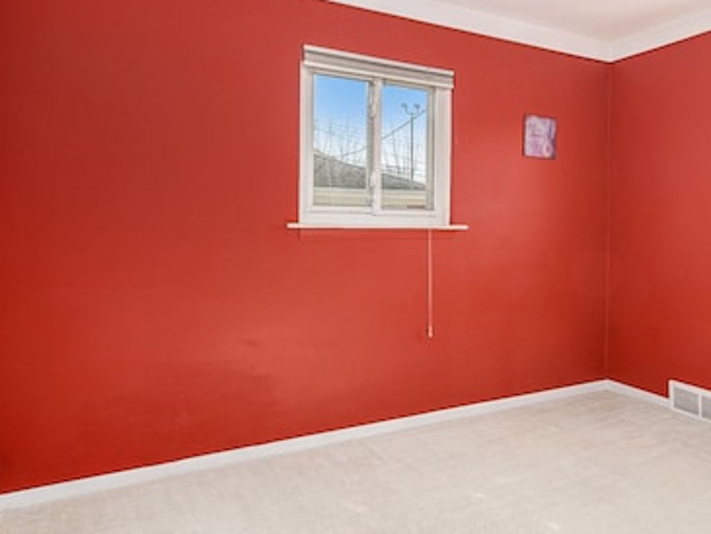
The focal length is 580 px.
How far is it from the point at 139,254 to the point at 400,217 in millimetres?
1372

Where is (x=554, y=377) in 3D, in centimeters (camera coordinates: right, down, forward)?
(136, 74, 382)

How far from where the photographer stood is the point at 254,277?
9.73ft

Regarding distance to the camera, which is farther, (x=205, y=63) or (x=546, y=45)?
(x=546, y=45)

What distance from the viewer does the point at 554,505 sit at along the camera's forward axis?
7.88ft

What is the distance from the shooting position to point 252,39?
2.86 meters

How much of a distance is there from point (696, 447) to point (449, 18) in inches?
108

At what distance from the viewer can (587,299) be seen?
3896mm

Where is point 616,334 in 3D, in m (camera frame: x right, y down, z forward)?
(1.84, 0.47, 3.89)

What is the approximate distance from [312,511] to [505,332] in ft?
5.67

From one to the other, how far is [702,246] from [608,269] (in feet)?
2.49

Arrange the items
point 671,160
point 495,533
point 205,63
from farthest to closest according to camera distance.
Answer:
1. point 671,160
2. point 205,63
3. point 495,533

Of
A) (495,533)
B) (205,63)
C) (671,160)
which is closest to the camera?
(495,533)

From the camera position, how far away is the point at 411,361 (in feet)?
11.1

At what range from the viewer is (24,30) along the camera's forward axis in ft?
8.24

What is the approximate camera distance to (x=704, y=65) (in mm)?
3164

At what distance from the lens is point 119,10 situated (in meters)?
2.63

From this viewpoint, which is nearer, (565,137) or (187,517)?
(187,517)

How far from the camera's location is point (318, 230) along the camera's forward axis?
3.08 meters

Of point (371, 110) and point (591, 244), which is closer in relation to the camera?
point (371, 110)

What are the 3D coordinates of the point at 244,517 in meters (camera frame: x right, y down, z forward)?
(-0.42, 0.99, 2.46)

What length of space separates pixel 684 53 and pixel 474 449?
2693mm

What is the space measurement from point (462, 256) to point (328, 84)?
1273mm
